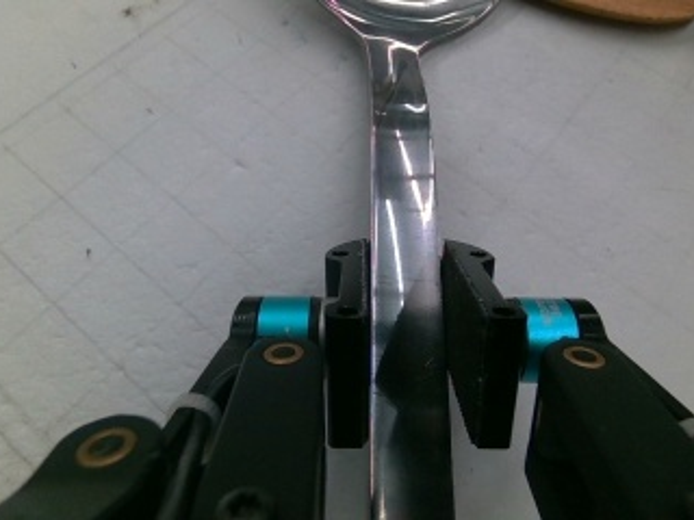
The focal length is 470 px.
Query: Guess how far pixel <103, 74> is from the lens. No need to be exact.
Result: 0.15 m
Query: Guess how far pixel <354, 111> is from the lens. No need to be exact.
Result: 0.14 m
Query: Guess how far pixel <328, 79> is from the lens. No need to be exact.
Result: 0.15 m
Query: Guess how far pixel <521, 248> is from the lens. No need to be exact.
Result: 0.13 m
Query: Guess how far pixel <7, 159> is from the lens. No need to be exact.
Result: 0.13 m
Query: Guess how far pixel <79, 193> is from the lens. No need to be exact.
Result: 0.13 m
